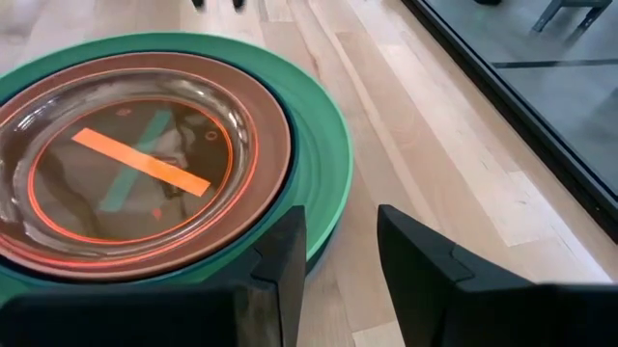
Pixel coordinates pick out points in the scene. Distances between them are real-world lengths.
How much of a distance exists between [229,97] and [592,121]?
2.81m

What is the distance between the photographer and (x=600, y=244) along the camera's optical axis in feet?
0.82

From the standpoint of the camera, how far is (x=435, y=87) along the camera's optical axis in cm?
36.1

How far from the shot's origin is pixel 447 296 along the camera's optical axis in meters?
0.06

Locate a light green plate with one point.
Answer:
(323,164)

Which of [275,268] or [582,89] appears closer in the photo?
[275,268]

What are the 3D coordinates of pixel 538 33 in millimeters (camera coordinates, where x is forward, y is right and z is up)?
(2977, 2209, 1362)

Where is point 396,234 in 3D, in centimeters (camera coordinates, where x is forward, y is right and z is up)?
(8.4, 2.4, -1.6)

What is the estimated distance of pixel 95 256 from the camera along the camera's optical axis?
0.559 feet

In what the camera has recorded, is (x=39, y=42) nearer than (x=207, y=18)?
Yes

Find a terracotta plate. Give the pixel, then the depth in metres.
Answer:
[266,126], 0.232 metres

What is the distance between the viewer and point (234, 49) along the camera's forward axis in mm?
284

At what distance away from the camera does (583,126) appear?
6.915 feet

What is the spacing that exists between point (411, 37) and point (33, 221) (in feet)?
1.48

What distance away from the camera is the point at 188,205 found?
19.9 cm

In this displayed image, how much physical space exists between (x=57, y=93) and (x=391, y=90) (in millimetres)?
300

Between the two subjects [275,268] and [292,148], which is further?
[292,148]

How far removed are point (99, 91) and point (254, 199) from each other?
14.9cm

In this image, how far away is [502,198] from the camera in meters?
0.27
